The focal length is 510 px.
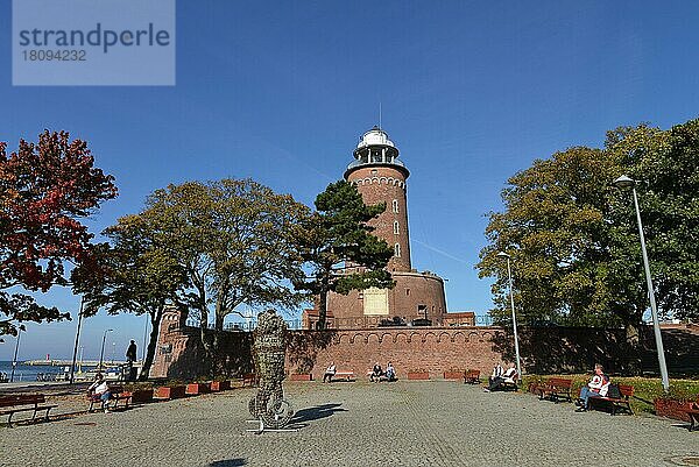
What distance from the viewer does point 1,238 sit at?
64.4 feet

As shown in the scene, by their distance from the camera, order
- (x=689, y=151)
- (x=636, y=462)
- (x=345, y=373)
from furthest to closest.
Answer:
(x=345, y=373)
(x=689, y=151)
(x=636, y=462)

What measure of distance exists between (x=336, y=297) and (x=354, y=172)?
13990 millimetres

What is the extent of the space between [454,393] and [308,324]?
2935cm

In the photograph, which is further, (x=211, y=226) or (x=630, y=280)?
(x=211, y=226)

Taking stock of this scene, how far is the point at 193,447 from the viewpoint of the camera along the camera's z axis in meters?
10.9

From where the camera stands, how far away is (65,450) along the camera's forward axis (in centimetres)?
1074

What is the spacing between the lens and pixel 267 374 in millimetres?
14211

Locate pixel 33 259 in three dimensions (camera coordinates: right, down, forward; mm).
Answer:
(-12800, 1037, 20484)

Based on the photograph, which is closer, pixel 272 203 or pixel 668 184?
pixel 668 184

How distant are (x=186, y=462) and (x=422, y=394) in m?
16.4

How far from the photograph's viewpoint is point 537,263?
2911cm

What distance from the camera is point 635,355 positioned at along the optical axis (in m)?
33.6

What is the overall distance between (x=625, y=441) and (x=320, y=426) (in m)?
7.42

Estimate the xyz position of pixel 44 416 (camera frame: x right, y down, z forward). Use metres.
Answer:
(-10.29, 6.18, 17.09)

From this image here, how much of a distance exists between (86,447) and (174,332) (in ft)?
111

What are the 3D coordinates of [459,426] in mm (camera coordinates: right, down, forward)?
(2975, 5226, 13680)

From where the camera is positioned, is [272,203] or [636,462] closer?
[636,462]

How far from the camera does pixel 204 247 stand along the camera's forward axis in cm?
2975

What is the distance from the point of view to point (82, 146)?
23.1m

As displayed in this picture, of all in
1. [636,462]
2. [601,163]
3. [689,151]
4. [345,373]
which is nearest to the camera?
[636,462]

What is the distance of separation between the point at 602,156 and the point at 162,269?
87.0ft

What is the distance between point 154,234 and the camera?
29672mm
